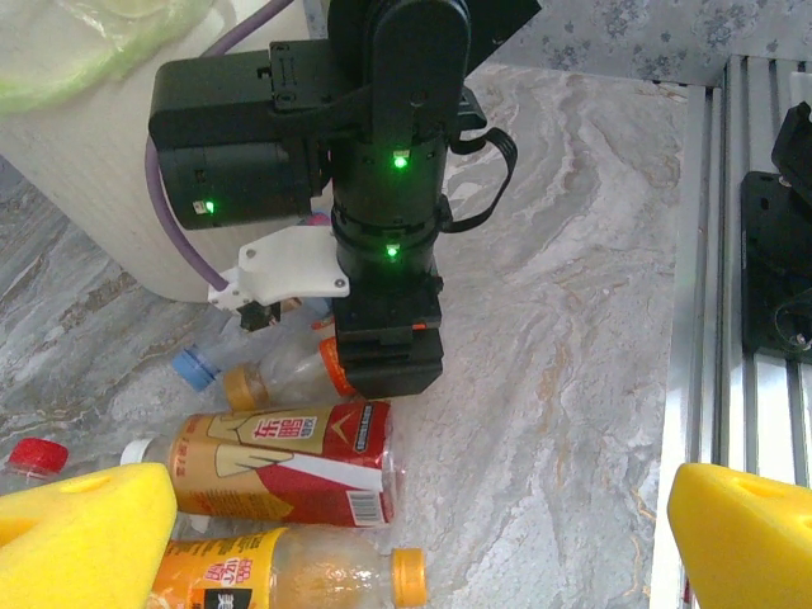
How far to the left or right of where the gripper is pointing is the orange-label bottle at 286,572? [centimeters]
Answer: 7.1 cm left or so.
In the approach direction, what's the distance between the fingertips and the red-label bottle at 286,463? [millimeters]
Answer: 153 mm in the pointing direction.
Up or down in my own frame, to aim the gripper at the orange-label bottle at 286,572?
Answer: Move the gripper down.
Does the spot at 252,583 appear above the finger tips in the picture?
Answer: No.
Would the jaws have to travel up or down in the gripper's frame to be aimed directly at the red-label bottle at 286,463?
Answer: The gripper should go down.
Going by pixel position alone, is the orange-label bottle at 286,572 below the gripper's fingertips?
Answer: Yes.
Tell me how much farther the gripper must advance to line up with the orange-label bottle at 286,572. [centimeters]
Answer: 10.9 cm along the approach axis.
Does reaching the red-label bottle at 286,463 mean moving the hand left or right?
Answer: The answer is left.
